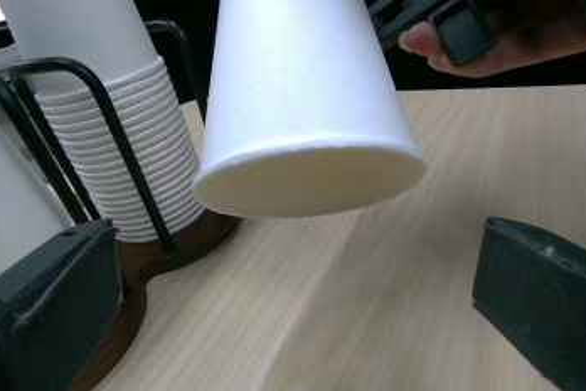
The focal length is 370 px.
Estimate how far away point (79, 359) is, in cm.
6.9
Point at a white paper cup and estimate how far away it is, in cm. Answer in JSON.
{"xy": [314, 152], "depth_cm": 9.7}
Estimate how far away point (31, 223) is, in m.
0.16
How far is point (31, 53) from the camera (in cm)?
18.0
